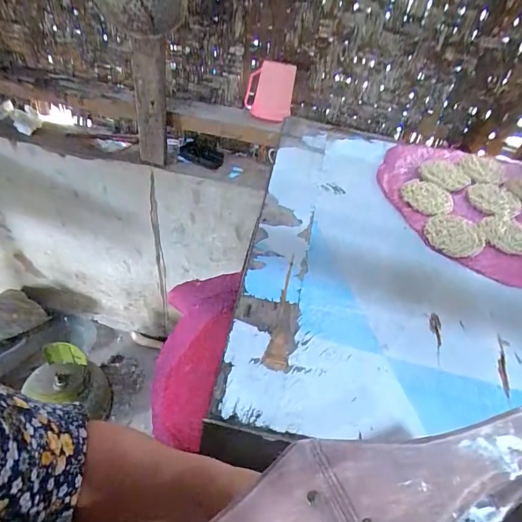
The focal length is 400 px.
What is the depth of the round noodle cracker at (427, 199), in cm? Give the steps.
Edge pixels: (402, 185), (451, 211)
True size ≈ 8.6 cm
Size in the image = √((451 − 402)² + (211 − 185)²) = 55 px
Depth = focal length × true size ÷ size in the image = 400 × 8.6 ÷ 55 = 62.5 cm
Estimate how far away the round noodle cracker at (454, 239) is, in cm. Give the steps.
Edge pixels: (425, 223), (483, 248)
True size ≈ 8.9 cm
Size in the image = √((483 − 425)² + (248 − 223)²) = 63 px
Depth = focal length × true size ÷ size in the image = 400 × 8.9 ÷ 63 = 56.5 cm
